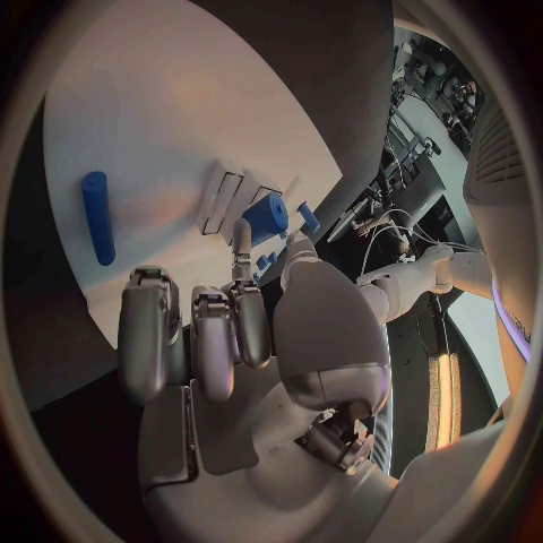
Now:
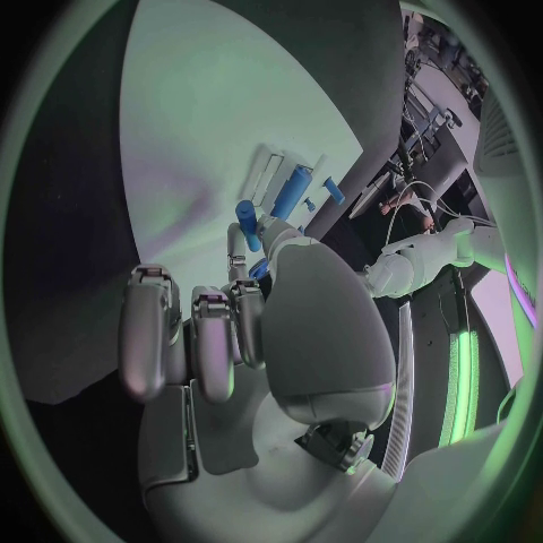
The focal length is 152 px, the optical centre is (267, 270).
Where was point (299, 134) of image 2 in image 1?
[266, 150]
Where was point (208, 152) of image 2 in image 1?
[146, 167]
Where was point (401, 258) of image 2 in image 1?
[376, 289]
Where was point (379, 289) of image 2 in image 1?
hidden
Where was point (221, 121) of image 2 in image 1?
[160, 129]
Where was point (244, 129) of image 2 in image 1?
[192, 140]
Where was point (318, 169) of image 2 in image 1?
[290, 193]
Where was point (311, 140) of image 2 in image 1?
[282, 159]
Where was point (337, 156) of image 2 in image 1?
[313, 180]
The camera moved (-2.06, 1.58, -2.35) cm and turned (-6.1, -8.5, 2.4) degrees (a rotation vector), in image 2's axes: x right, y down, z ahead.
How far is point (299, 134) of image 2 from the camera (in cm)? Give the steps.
Match in image 1: (266, 150)
Lens distortion: too large to triangulate
Estimated depth ≈ 12.9 cm
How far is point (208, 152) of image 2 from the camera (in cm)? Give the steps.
Match in image 1: (146, 167)
Lens distortion: too large to triangulate
Estimated depth ≈ 9.2 cm
